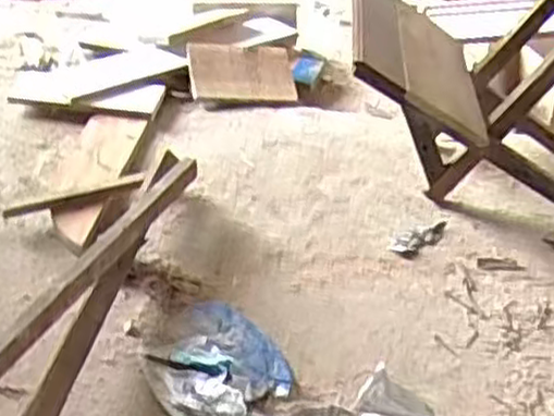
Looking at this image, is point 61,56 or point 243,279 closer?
point 243,279

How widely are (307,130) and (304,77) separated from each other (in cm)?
20.8

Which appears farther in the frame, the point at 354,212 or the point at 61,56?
the point at 61,56

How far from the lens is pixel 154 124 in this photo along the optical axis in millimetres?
1403

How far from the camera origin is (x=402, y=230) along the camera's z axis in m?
1.245

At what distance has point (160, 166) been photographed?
1.220m

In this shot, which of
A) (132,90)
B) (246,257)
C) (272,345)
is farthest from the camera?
(132,90)

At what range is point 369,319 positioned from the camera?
3.503 ft

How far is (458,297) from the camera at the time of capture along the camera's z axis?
1.129 m

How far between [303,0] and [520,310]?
4.042ft

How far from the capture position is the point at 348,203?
4.246 feet

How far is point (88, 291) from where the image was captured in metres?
0.973

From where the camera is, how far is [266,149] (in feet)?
4.580

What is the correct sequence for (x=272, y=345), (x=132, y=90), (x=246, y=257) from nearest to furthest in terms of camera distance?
(x=272, y=345)
(x=246, y=257)
(x=132, y=90)

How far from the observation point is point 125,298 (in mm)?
1077

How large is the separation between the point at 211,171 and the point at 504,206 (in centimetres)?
46.8

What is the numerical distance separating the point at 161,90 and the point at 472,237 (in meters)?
0.592

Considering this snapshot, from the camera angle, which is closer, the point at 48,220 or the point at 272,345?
the point at 272,345

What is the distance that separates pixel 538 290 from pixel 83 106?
31.58 inches

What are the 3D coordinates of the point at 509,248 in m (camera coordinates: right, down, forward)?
(0.340, 0.059, 1.222)

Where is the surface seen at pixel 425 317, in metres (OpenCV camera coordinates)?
(0.192, 0.142, 1.086)

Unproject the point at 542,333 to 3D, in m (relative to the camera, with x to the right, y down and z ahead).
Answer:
(0.342, 0.162, 1.081)

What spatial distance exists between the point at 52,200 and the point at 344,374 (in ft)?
1.663
